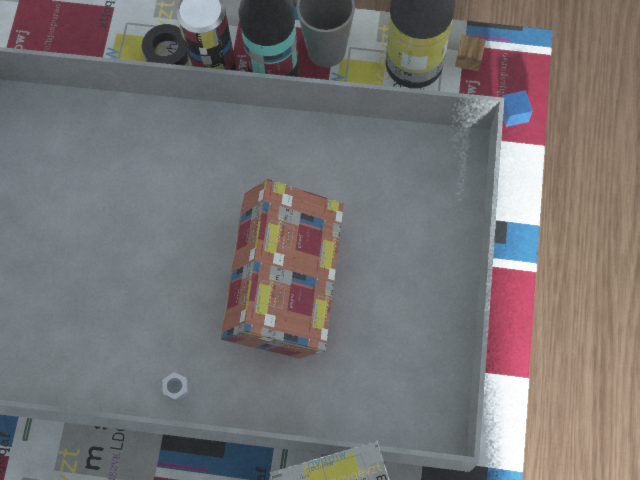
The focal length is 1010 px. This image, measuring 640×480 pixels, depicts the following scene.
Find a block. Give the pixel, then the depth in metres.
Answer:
(516, 108), 1.163 metres

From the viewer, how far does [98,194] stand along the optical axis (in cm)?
116.3

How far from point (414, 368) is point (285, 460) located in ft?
0.555

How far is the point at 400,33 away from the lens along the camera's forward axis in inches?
43.45

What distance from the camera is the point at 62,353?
1.101 metres

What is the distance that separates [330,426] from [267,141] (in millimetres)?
341

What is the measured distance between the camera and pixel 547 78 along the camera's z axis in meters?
1.206

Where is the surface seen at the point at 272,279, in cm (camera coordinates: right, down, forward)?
(-4.9, 4.1, 103.4)

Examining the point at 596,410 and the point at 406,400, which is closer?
the point at 406,400

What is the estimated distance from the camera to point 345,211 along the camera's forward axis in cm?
115.0

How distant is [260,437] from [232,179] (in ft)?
1.034

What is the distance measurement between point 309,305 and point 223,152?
0.237m

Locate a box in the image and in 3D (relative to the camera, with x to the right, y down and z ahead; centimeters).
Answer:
[283, 271], at (-3.8, 3.3, 104.3)

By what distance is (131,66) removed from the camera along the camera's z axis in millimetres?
1142

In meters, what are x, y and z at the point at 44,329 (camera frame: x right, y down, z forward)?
(-0.304, 0.099, 1.111)

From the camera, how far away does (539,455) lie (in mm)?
1680

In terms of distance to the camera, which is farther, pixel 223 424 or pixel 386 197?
pixel 386 197

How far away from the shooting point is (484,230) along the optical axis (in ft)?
3.682
